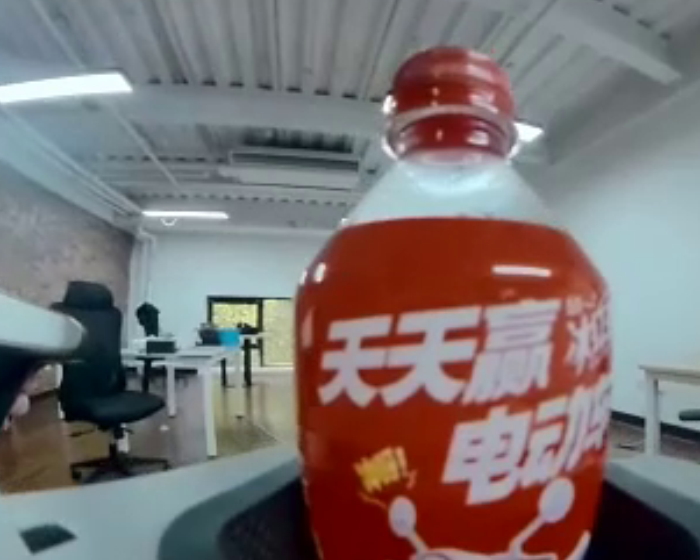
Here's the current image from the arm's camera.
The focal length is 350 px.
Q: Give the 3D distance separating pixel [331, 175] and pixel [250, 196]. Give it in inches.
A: Around 65.9 inches
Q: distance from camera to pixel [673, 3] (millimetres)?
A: Around 1176 millimetres
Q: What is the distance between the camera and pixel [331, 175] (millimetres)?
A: Around 3765 millimetres
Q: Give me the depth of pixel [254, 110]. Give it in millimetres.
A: Around 2802 millimetres
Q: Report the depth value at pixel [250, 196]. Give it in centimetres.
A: Around 495.0 centimetres
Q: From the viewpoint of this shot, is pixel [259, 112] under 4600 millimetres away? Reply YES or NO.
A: YES
